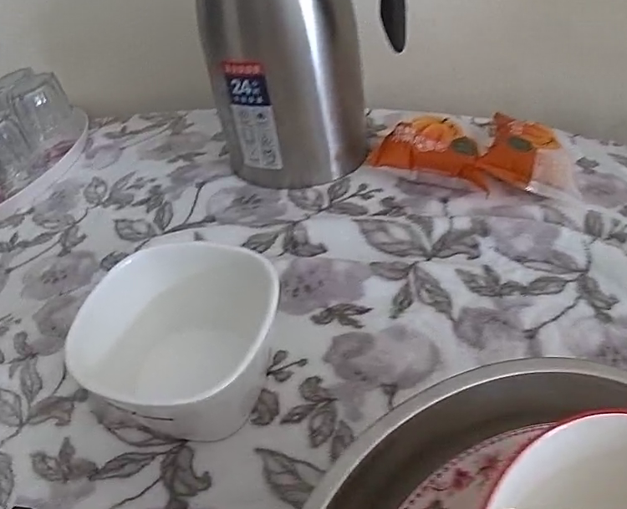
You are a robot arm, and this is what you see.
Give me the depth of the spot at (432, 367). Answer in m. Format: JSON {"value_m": 0.290}
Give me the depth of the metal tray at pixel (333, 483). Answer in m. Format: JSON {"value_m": 0.183}
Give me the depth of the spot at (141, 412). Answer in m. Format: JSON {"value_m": 0.225}
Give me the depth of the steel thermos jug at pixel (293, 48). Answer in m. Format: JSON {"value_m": 0.367}
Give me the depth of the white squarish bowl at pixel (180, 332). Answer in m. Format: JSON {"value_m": 0.326}
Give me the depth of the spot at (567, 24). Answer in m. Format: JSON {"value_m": 0.449}
